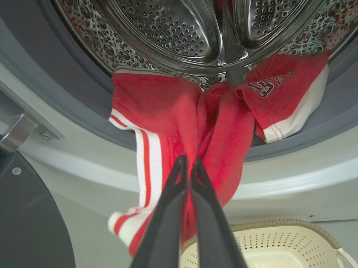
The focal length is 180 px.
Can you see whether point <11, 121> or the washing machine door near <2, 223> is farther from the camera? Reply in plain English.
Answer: I'd go with point <11, 121>.
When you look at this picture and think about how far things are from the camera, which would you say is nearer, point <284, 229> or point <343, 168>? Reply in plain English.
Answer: Point <343, 168>.
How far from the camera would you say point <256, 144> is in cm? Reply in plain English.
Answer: Maybe 19.3 cm.
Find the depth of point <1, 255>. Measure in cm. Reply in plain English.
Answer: Looks like 14.9 cm.
